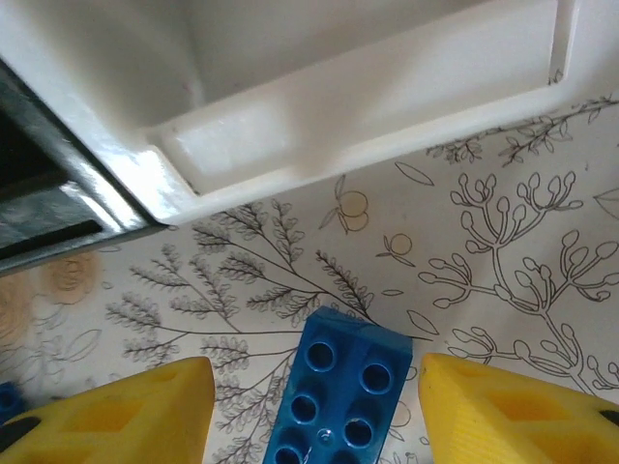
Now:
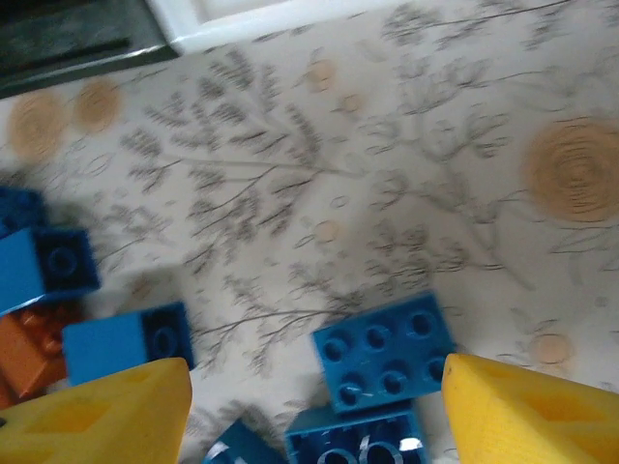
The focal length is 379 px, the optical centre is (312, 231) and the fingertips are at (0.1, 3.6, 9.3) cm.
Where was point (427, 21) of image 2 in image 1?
[482, 129]
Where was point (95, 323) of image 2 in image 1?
out of view
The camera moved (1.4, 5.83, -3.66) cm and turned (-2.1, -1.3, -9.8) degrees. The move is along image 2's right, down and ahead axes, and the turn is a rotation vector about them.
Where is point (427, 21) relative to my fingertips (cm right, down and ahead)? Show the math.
In image 1: (482, 129)
Lens distortion: small
Without the rotation = (482, 129) rotated by (2.1, 1.3, 9.8) degrees = (510, 145)
Parallax in y = 145 − 21 = 124 px
Pixels from centre = 145 − 231 = -86 px
Depth = (focal length × move down − pixels from centre × move ahead) / parallax = (379 × 5.83 − (-86) × (-3.66)) / 124 = (2209.57 − 314.76) / 124 = 1894.81 / 124 = 15.3 cm
Right of the camera = (x − centre x) × depth / focal length = (427 − 312) × 15.3 / 379 = 4.6 cm
Down from the camera = (y − centre y) × depth / focal length = (21 − 231) × 15.3 / 379 = -8.5 cm
From the fingertips = (right, down, depth) − fingertips = (4.6, -8.5, 15.3) − (0.1, 3.6, 9.3) = (4.5, -12.1, 6.0) cm
Between the fingers? no
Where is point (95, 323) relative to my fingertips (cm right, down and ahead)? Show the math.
In image 1: out of view, so can't triangulate
Depth by eye ≈ 15.1 cm
Right of the camera ≈ -8.8 cm
Down from the camera ≈ 3.7 cm
From the fingertips = (right, down, depth) − fingertips = (-8.8, 3.7, 15.1) − (0.1, 3.6, 9.3) = (-8.9, 0.1, 5.8) cm
Between the fingers? no
